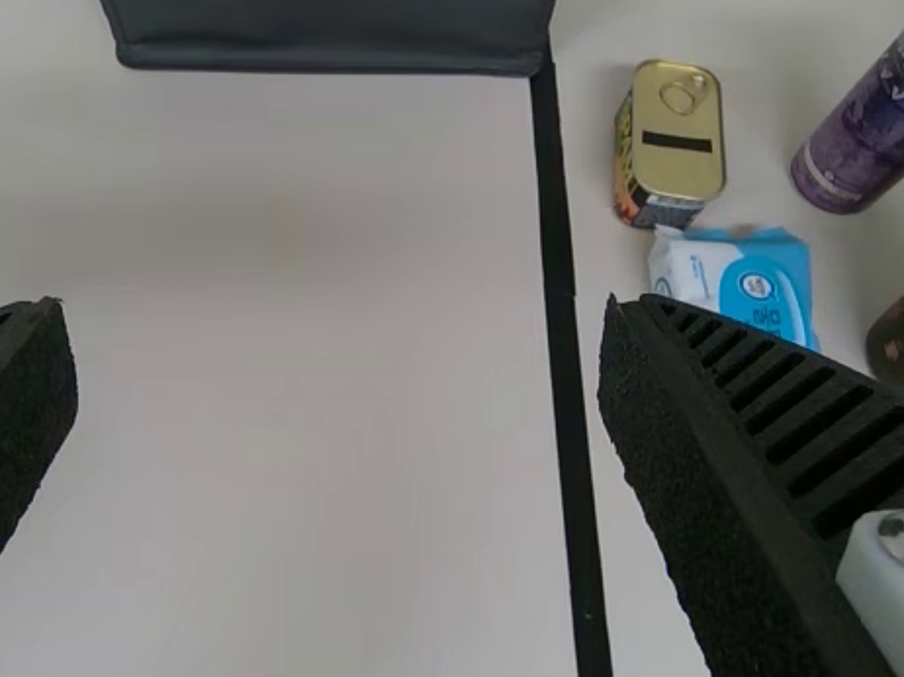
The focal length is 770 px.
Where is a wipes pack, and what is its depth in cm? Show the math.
Position in the image: (750, 278)
Opposite edges: (655, 237), (811, 294)
Span in the image = √((811 - 655)² + (294 - 237)²) = 166 px
Physical span ≈ 9.0 cm
Depth = focal length × physical span / span in the image = 770 × 9.0 / 166 = 41.7 cm
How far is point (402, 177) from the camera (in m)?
0.51
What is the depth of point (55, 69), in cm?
54.0
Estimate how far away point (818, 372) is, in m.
0.09
